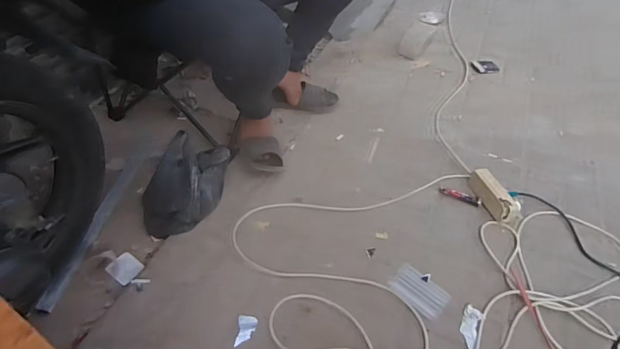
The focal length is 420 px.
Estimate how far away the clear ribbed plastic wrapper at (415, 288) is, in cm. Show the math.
Endpoints: (395, 273), (443, 311)
Real size ≈ 13.6 cm
Apparent size = sqrt((443 - 395)^2 + (311 - 273)^2) = 61 px
Depth = focal length * real size / apparent size = 420 * 13.6 / 61 = 93.6 cm
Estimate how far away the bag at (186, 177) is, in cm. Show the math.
Endpoints: (203, 150), (158, 239)
Real size ≈ 23.3 cm
Apparent size = sqrt((203 - 158)^2 + (239 - 150)^2) = 100 px
Depth = focal length * real size / apparent size = 420 * 23.3 / 100 = 97.9 cm
